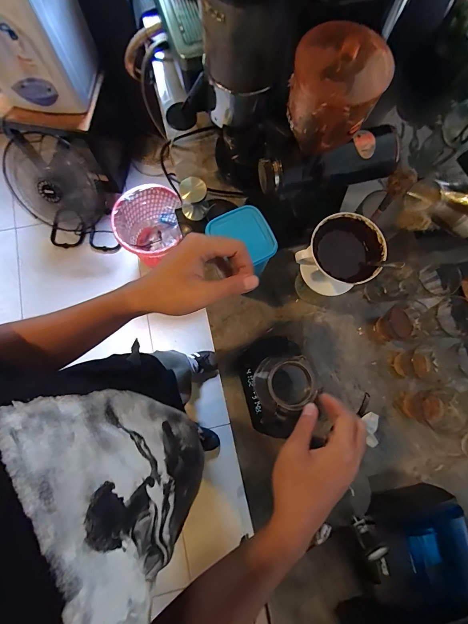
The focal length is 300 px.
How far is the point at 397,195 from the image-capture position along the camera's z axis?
19.84 inches

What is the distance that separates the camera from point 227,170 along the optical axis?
2.241ft

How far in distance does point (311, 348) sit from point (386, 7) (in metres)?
0.516

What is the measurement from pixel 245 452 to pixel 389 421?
28.7 centimetres

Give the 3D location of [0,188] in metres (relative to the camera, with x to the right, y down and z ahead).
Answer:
(-1.245, -0.660, 1.623)

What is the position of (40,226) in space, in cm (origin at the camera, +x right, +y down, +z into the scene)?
(-101.4, -44.7, 159.2)

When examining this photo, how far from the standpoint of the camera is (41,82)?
3.887 feet

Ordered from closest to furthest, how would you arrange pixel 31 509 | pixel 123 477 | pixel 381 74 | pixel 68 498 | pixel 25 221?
pixel 31 509 < pixel 68 498 < pixel 123 477 < pixel 381 74 < pixel 25 221

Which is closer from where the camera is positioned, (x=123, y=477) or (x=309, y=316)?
(x=123, y=477)

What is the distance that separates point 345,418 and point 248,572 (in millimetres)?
182

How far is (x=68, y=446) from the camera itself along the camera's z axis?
0.223 meters

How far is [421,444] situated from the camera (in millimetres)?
571

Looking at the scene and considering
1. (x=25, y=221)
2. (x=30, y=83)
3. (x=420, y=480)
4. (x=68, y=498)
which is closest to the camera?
(x=68, y=498)

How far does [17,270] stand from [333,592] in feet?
6.129

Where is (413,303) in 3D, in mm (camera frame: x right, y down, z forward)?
(349, -16, 592)

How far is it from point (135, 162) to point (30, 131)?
54.7 cm

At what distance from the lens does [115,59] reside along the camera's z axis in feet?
4.211

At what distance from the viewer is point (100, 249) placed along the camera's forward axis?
62.85 inches

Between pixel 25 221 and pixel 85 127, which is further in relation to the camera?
pixel 25 221

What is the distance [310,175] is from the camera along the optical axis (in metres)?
0.490

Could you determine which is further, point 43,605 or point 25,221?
point 25,221

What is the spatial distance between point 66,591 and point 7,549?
204mm

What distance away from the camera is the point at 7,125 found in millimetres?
1305
